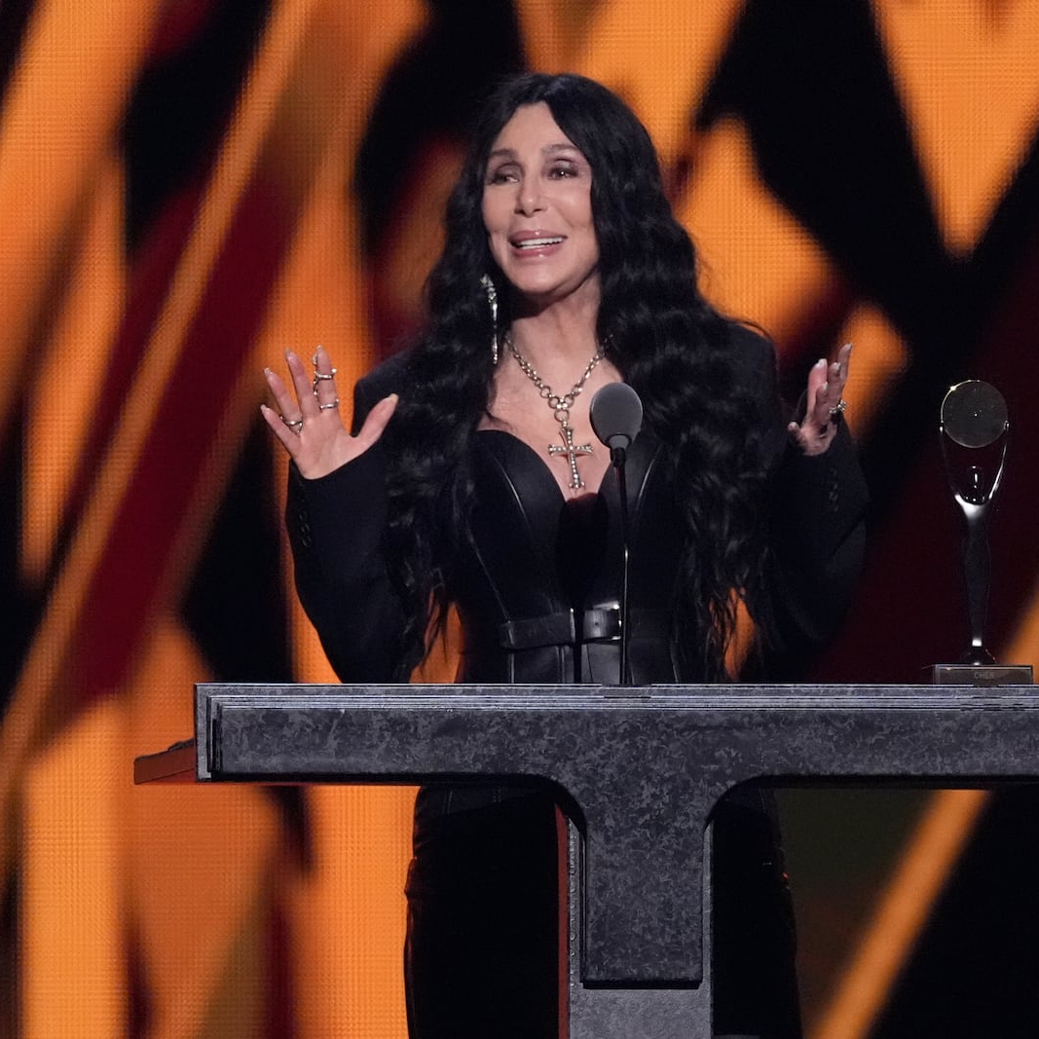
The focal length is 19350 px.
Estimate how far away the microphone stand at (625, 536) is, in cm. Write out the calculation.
Opposite edges: (619, 445), (627, 685)
Actual size across the view ≈ 29.5 cm
Apparent size = √((627 − 619)² + (685 − 445)²) = 240 px
Distance = focal length × actual size ÷ apparent size = 19350 × 29.5 ÷ 240 = 2378.4 cm
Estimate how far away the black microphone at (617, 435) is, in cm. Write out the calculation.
Opposite edges: (620, 383), (620, 685)
Actual size across the view ≈ 37.2 cm
Apparent size = 685 − 383 = 302 px
Distance = focal length × actual size ÷ apparent size = 19350 × 37.2 ÷ 302 = 2383.5 cm
